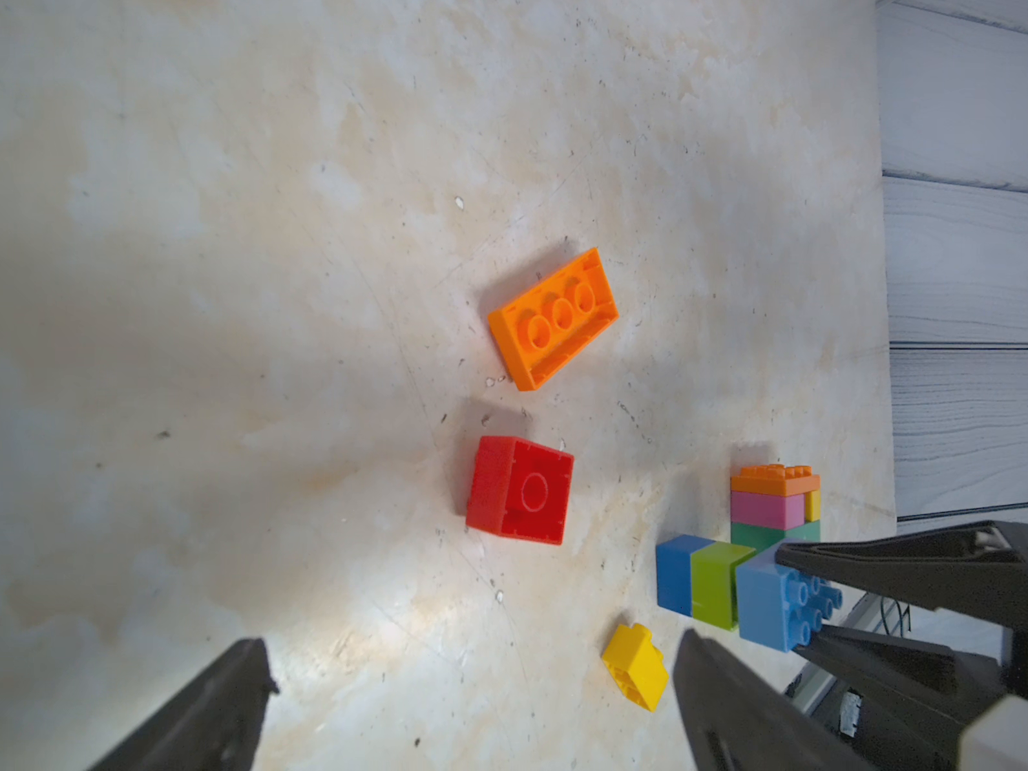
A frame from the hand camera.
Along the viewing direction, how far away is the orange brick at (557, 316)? about 18.1 cm
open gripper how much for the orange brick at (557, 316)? about 3.1 cm
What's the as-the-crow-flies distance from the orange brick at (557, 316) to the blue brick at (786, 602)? about 15.4 cm
